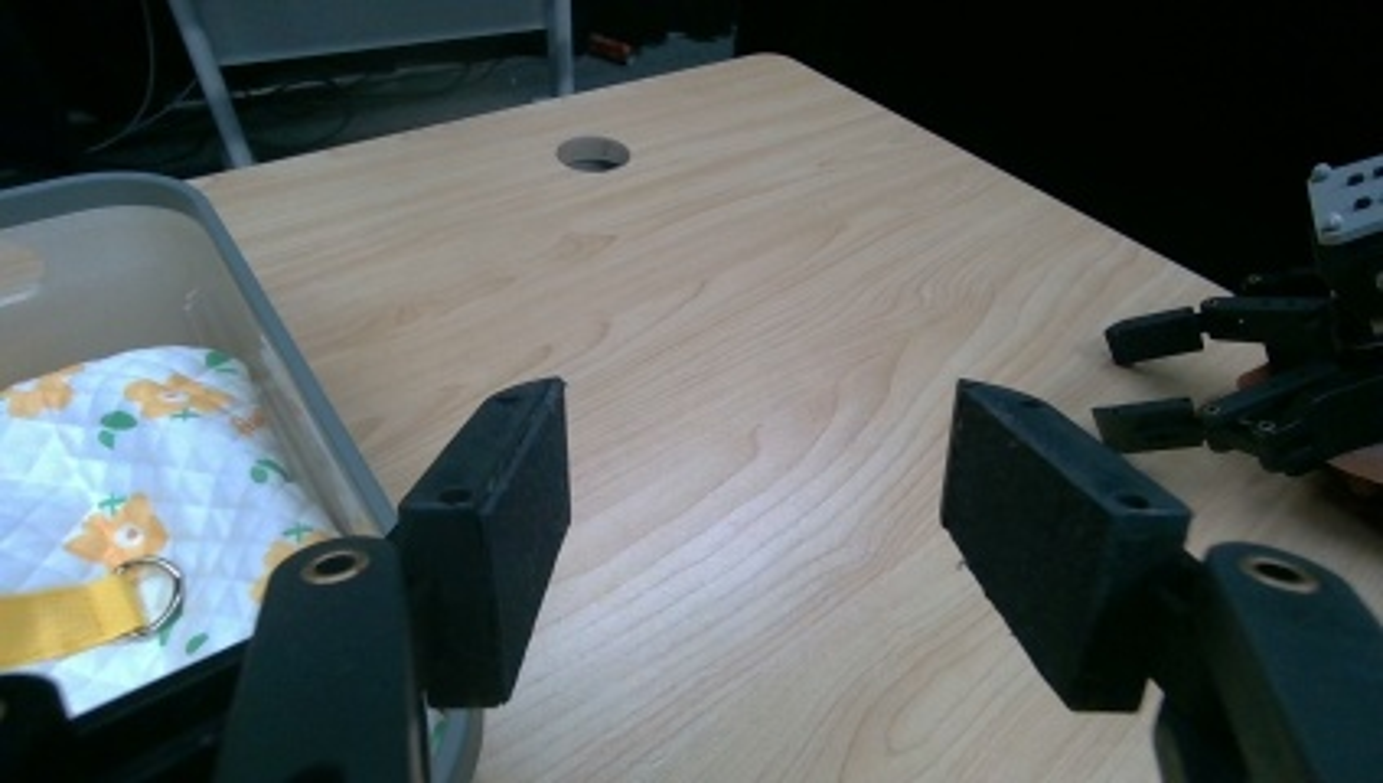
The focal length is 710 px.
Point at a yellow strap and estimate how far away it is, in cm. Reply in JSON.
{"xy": [63, 621], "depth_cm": 20.3}
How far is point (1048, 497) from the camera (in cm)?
7.8
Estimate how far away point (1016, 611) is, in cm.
8.5
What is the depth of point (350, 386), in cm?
31.3
